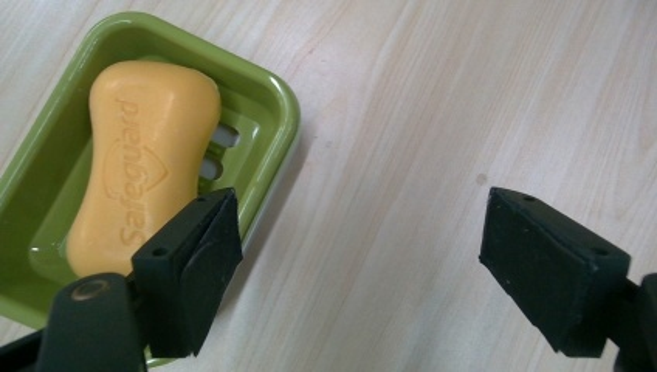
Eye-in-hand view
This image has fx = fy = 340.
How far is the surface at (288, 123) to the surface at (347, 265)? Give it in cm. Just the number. 7.9
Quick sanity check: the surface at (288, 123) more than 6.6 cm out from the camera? Yes
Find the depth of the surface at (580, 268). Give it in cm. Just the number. 6.4
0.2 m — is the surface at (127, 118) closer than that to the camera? Yes
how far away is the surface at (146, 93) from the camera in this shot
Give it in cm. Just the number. 12.7
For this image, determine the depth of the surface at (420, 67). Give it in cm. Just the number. 18.4
